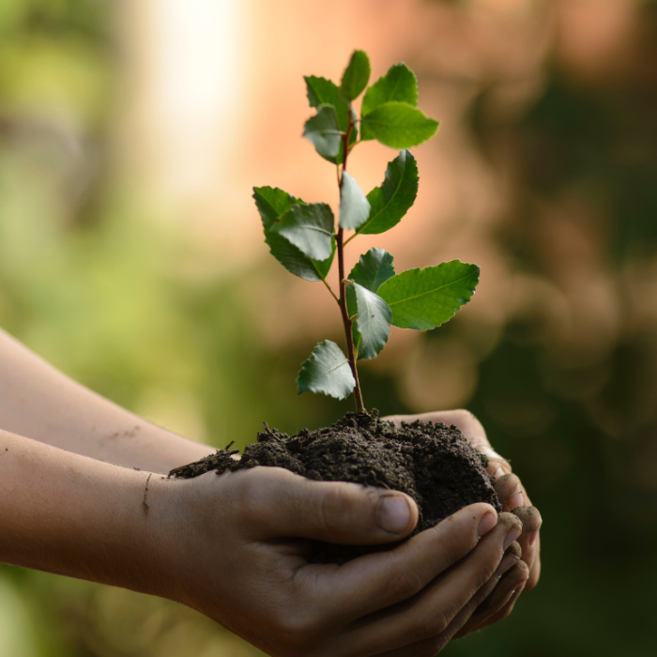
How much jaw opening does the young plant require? Maybe 0.088 m.
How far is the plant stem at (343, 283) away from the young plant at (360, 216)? Around 0.036 m.
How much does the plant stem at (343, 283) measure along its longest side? Roughly 0.128 m.
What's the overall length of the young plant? Approximately 0.146 m.
